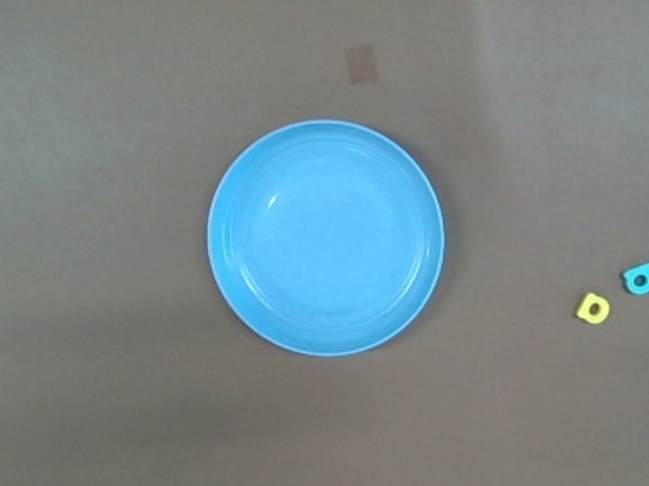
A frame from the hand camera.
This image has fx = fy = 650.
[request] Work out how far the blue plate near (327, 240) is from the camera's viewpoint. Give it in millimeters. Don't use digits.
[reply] five hundred sixty-eight millimetres
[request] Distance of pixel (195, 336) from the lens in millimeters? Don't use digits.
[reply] five hundred ninety-seven millimetres
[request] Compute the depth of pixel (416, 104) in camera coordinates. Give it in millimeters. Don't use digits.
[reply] five hundred fifty-three millimetres
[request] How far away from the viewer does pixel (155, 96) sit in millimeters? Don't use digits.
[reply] five hundred eighty millimetres
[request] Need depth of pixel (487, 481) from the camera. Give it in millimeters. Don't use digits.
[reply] five hundred seventy-seven millimetres
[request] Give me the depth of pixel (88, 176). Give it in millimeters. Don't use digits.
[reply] five hundred ninety-four millimetres
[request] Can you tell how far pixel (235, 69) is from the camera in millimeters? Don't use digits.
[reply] five hundred sixty-nine millimetres
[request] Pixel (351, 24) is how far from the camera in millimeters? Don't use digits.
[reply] five hundred fifty-four millimetres
